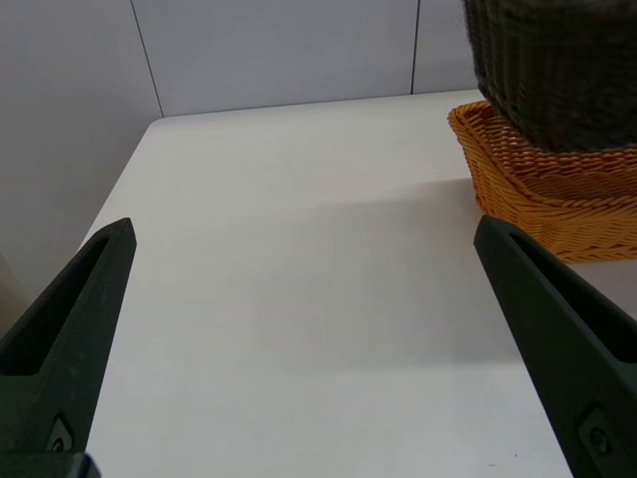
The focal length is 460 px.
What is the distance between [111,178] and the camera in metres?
0.765

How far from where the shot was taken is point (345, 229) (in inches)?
18.42

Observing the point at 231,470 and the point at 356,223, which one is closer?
the point at 231,470

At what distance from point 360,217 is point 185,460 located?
28.8 centimetres

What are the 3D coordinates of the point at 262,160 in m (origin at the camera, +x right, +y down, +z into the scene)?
(-0.073, -0.101, 0.582)

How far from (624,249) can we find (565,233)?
7.4cm

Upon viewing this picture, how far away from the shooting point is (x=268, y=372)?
13.30 inches

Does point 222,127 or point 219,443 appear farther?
point 222,127

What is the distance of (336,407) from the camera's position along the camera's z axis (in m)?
0.316

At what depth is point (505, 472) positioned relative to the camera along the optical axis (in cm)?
28.0

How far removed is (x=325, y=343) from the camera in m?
0.358

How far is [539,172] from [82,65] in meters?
0.625

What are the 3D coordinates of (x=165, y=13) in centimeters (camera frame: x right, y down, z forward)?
(-21.2, -31.0, 61.3)

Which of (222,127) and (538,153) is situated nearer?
(538,153)

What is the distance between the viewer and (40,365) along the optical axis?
0.252 feet

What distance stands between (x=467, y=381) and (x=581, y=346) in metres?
0.268

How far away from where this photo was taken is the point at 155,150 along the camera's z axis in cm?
61.5
